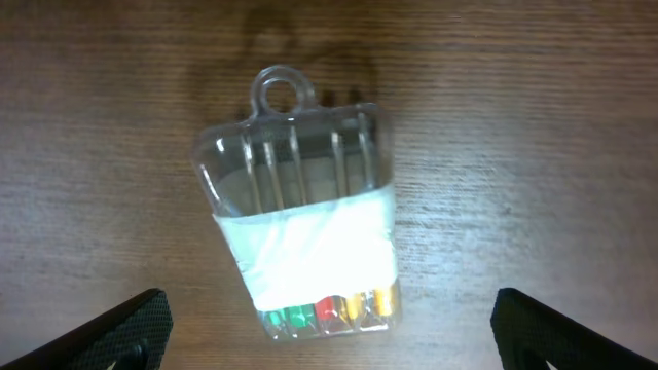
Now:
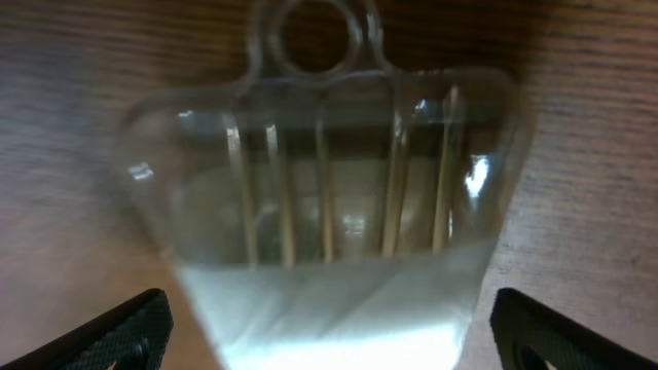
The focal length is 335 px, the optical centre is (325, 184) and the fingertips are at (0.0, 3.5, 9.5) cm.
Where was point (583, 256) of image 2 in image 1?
[476, 210]
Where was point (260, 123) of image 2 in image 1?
[260, 141]
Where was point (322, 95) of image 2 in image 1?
[291, 122]
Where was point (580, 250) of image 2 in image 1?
[472, 206]
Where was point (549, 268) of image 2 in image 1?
[457, 221]
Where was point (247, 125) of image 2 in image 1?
[252, 145]
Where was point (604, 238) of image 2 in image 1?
[484, 197]
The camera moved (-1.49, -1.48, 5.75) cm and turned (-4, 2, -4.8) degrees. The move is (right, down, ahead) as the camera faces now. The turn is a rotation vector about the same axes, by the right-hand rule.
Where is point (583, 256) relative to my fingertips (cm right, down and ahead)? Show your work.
In image 1: (476, 210)
Lens distortion: small
Without the rotation = (476, 210) rotated by (4, -2, 4.8) degrees = (460, 198)
Parallax in x = 460 − 583 = -123 px
Pixels from centre = 460 − 325 = 135 px
Depth = (focal length × move right − pixels from centre × move ahead) ÷ parallax = (335 × (-1.49) − 135 × 5.75) ÷ (-123) = (-499.15 − 776.25) ÷ (-123) = -1275.4 ÷ (-123) = 10.4 cm
Right of the camera = (x − centre x) × depth ÷ focal length = (583 − 325) × 10.4 ÷ 335 = 8.0 cm
Down from the camera = (y − centre y) × depth ÷ focal length = (256 − 184) × 10.4 ÷ 335 = 2.2 cm
From the fingertips = (right, down, depth) − fingertips = (8.0, 2.2, 10.4) − (0.0, 3.5, 9.5) = (8.0, -1.3, 0.9) cm
Between the fingers? no
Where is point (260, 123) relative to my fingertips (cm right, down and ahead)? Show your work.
In image 1: (260, 141)
Lens distortion: small, but the shift is too small to rely on once the turn is undone
Depth ≈ 8.0 cm
Right of the camera = (x − centre x) × depth ÷ focal length = (260 − 325) × 8.0 ÷ 335 = -1.6 cm
Down from the camera = (y − centre y) × depth ÷ focal length = (123 − 184) × 8.0 ÷ 335 = -1.5 cm
From the fingertips = (right, down, depth) − fingertips = (-1.6, -1.5, 8.0) − (0.0, 3.5, 9.5) = (-1.6, -5.0, -1.5) cm
Between the fingers? no
